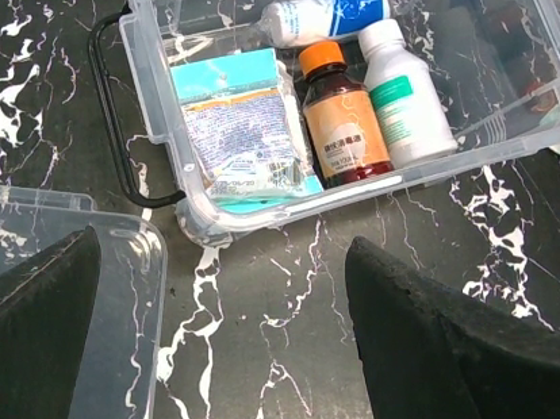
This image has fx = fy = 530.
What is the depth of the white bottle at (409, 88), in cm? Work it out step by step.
Actual size ≈ 4.1 cm
Edges: (372, 102), (432, 81)
Apparent size = sqrt((432 - 372)^2 + (102 - 81)^2) = 64 px
Distance = focal length * actual size / apparent size = 530 * 4.1 / 64 = 34.0 cm
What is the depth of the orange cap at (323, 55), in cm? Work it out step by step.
Actual size ≈ 2.7 cm
Edges: (301, 62), (340, 50)
Apparent size = sqrt((340 - 301)^2 + (62 - 50)^2) = 41 px
Distance = focal length * actual size / apparent size = 530 * 2.7 / 41 = 34.9 cm
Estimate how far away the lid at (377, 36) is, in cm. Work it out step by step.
Actual size ≈ 2.8 cm
Edges: (360, 43), (399, 28)
Apparent size = sqrt((399 - 360)^2 + (43 - 28)^2) = 42 px
Distance = focal length * actual size / apparent size = 530 * 2.8 / 42 = 35.3 cm
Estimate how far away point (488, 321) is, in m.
0.086
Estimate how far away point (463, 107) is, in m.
0.390
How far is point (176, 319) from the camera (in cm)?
33.7
